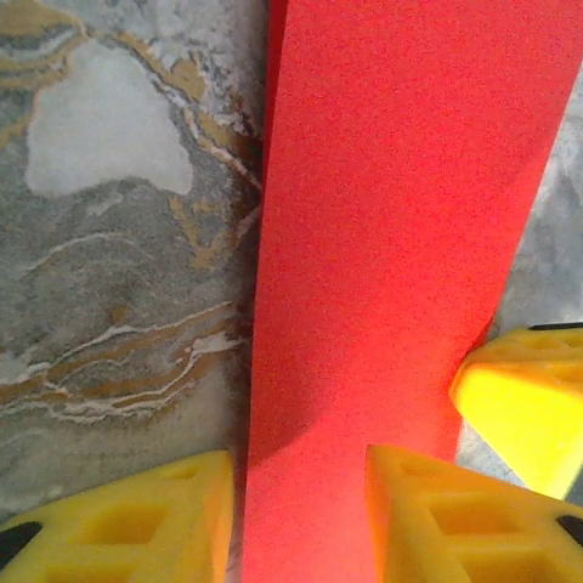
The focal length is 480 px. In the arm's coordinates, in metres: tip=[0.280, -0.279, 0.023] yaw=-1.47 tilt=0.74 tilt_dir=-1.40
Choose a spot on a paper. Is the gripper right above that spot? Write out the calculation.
Paper: pixel (403, 219)
Going straight down, the gripper lands at: (270, 452)
Error right in the picture ≈ 0.036 m
Error up in the picture ≈ 0.044 m
Picture right, in the arm's axes = (cos(yaw), sin(yaw)) = (cos(-1.47), sin(-1.47)) = (0.101, -0.995)
Picture up, in the arm's axes = (-sin(yaw), cos(yaw)) = (0.995, 0.101)
Move = error right × picture right + error up × picture up = 0.036 × (0.101, -0.995) + 0.044 × (0.995, 0.101) = (0.047, -0.031) m
Target = tip + move = (0.280, -0.279) + (0.047, -0.031) = (0.327, -0.310) m
Distance to move = √(0.047² + (-0.031)²) = 0.056 m
Lined up (within 0.02 m)? 0.056 ≥ 0.02, so no
